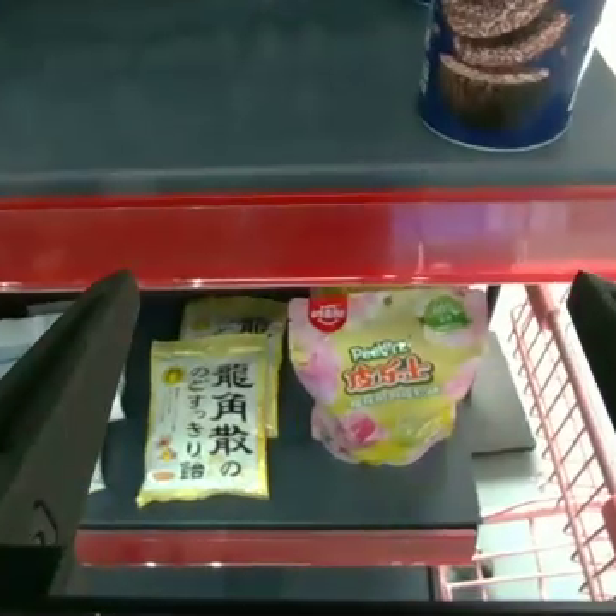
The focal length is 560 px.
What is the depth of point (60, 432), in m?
0.085
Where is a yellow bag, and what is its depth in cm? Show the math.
Position in the image: (204, 461)
Endpoints: (202, 339), (202, 498)
Size in pixels = 498 - 339 = 159 px
Real size ≈ 17.5 cm
Distance = focal length * real size / size in pixels = 560 * 17.5 / 159 = 61.6 cm
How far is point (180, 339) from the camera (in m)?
0.674
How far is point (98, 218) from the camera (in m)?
0.226
